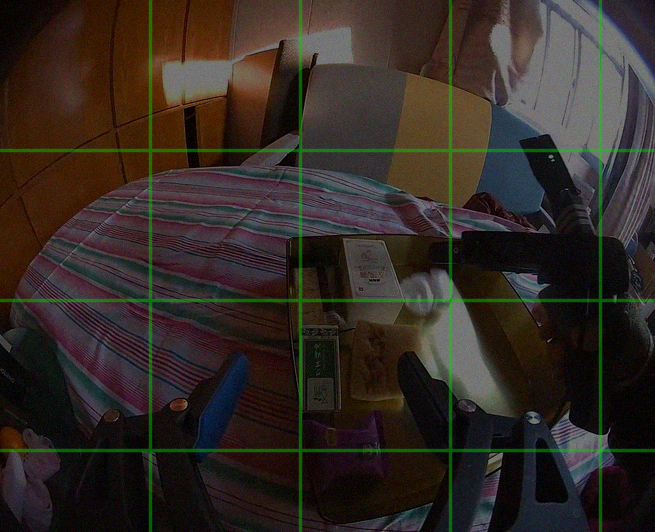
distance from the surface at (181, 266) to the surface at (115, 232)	22.2 cm
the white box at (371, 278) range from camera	24.2 cm
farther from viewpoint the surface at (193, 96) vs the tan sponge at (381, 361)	the surface at (193, 96)
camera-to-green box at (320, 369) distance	18.4 cm
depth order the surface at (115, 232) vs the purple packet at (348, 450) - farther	the surface at (115, 232)
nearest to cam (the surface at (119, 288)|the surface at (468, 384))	the surface at (468, 384)
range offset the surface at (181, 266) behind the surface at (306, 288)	4.0 cm
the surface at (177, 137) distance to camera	78.3 cm
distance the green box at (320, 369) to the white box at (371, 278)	10.3 cm
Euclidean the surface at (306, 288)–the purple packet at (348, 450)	16.6 cm
